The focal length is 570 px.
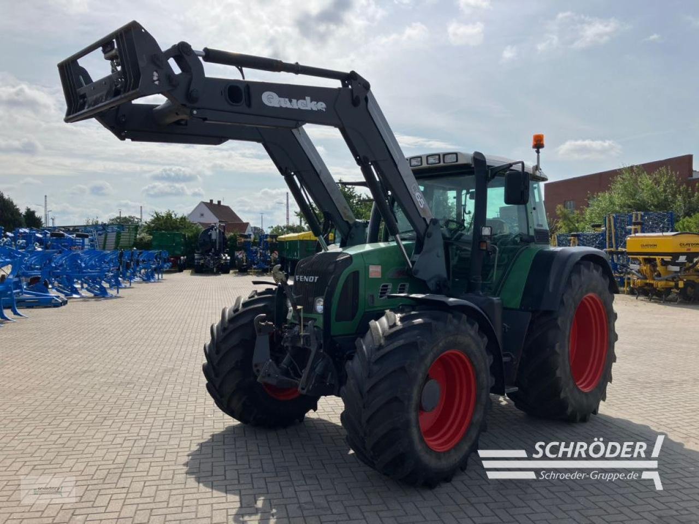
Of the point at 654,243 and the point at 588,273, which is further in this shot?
the point at 654,243

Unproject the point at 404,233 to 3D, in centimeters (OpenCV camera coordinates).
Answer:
(52, -26, 538)

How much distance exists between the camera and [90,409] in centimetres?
583

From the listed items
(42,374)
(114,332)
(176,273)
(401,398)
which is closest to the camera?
(401,398)

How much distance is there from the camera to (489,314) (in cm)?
483

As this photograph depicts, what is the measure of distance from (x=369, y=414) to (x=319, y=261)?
4.91 ft

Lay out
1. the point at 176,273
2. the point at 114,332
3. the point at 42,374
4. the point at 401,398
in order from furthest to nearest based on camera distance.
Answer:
1. the point at 176,273
2. the point at 114,332
3. the point at 42,374
4. the point at 401,398

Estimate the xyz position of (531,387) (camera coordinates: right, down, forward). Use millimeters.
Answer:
(1654, 1141, 5203)

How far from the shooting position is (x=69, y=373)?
739 cm

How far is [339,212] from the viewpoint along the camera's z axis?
18.6ft

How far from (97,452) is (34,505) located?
0.93 m

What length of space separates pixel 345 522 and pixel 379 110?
2.99 metres

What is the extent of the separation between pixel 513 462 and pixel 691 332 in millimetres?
8398

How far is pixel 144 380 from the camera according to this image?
23.3 feet

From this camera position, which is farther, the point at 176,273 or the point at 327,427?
the point at 176,273

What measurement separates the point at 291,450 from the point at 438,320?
1.79 meters

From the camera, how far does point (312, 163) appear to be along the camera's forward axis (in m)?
5.33

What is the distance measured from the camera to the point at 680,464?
14.8ft

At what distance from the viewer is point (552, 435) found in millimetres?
5180

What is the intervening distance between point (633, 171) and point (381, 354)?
34.2 m

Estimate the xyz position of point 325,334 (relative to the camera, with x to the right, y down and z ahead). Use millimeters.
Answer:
(-188, 578, 4527)

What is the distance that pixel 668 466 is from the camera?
14.6ft
